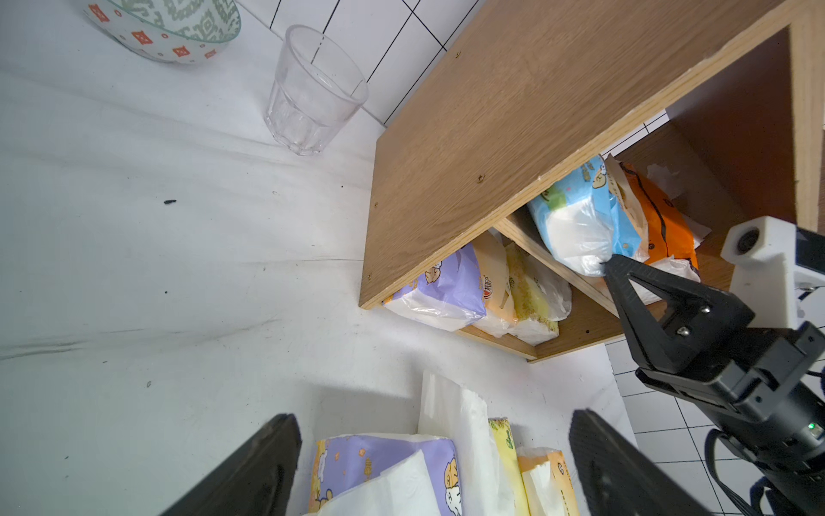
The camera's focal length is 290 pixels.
(1) How far across, left or right, is the bright orange pack @ 660,218 from the jaws? (Unit: inches) Answer in a sentence.
Solution: It comes to 10.3 inches to the right.
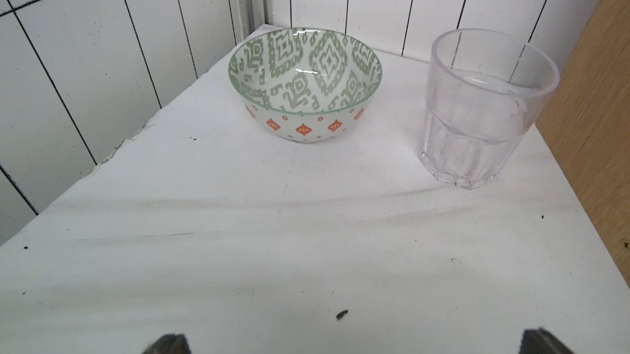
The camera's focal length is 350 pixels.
(2) How far across, left or right, is the green-patterned ceramic bowl @ 307,71 from the jaws? (Unit: inches) Answer in a sentence.
Solution: It comes to 1.2 inches to the left.
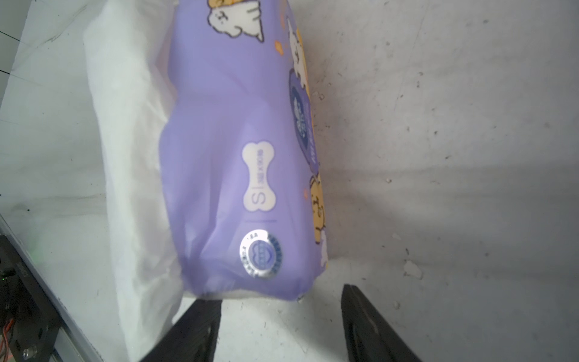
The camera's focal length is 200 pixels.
(3) How far across, left or right, is the purple pack @ 231,141 from the jaws? (Unit: inches) Answer in a sentence.
Solution: It comes to 0.7 inches to the left.
